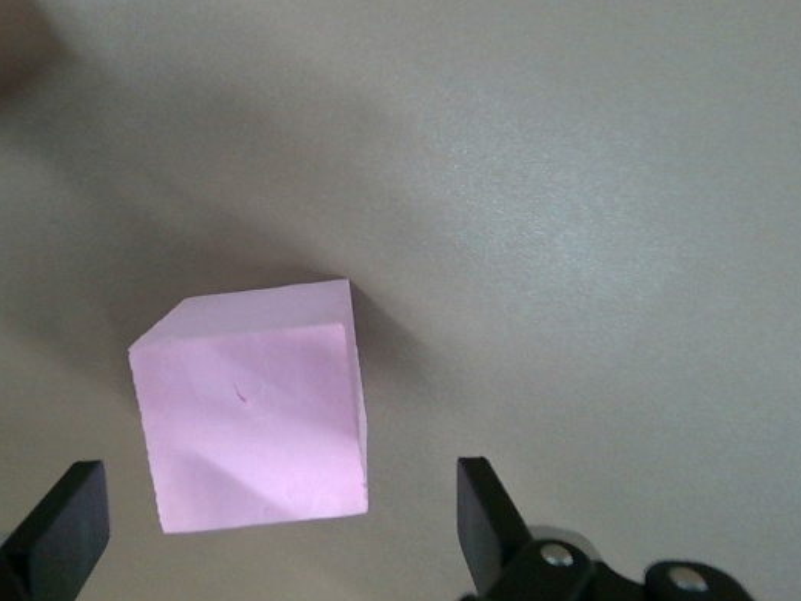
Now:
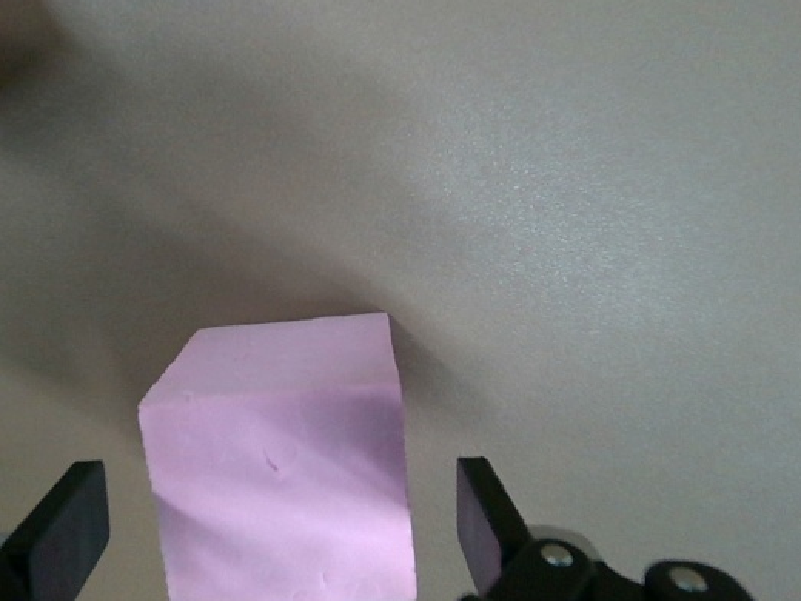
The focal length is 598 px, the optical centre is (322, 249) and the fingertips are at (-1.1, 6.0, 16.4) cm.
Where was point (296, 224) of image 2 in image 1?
[269, 204]
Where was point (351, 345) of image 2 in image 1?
[312, 303]
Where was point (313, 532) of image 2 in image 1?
[277, 454]
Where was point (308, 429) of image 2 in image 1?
[269, 365]
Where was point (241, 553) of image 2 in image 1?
[217, 474]
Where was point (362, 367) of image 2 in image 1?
[318, 316]
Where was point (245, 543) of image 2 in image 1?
[221, 464]
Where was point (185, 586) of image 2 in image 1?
[173, 502]
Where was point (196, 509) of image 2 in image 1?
[179, 435]
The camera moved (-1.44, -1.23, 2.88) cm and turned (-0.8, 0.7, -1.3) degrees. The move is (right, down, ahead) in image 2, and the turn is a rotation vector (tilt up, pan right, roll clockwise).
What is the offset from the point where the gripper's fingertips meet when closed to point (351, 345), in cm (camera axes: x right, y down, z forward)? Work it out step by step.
In image 1: (312, 303)
Lens distortion: small
Corrected for the turn = (312, 303) rotated by (0.8, -0.7, 1.3) degrees = (304, 294)
Parallax in y = 294 - 345 = -51 px
Pixels from centre = 294 - 249 = 45 px
Depth = (focal length * move down - pixels from centre * move ahead) / parallax = (598 * (-1.23) - 45 * 2.88) / (-51) = (-735.54 - 129.6) / (-51) = -865.14 / (-51) = 17.0 cm
Right of the camera = (x - centre x) * depth / focal length = (351 - 322) * 17.0 / 598 = 0.8 cm
Down from the camera = (y - centre y) * depth / focal length = (345 - 249) * 17.0 / 598 = 2.7 cm
Offset = (right, down, depth) - fingertips = (0.8, 2.7, 17.0) - (-1.1, 6.0, 16.4) = (1.9, -3.3, 0.6) cm
Between the fingers? no
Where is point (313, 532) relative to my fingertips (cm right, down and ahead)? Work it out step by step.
In image 1: (277, 454)
Lens distortion: small
Corrected for the turn = (277, 454) rotated by (0.8, -0.7, 1.3) degrees = (265, 444)
Parallax in y = 444 - 532 = -88 px
Pixels from centre = 444 - 249 = 195 px
Depth = (focal length * move down - pixels from centre * move ahead) / parallax = (598 * (-1.23) - 195 * 2.88) / (-88) = (-735.54 - 561.6) / (-88) = -1297.14 / (-88) = 14.7 cm
Right of the camera = (x - centre x) * depth / focal length = (313 - 322) * 14.7 / 598 = -0.2 cm
Down from the camera = (y - centre y) * depth / focal length = (532 - 249) * 14.7 / 598 = 7.0 cm
Offset = (right, down, depth) - fingertips = (-0.2, 7.0, 14.7) - (-1.1, 6.0, 16.4) = (0.9, 1.0, -1.7) cm
Between the fingers? yes
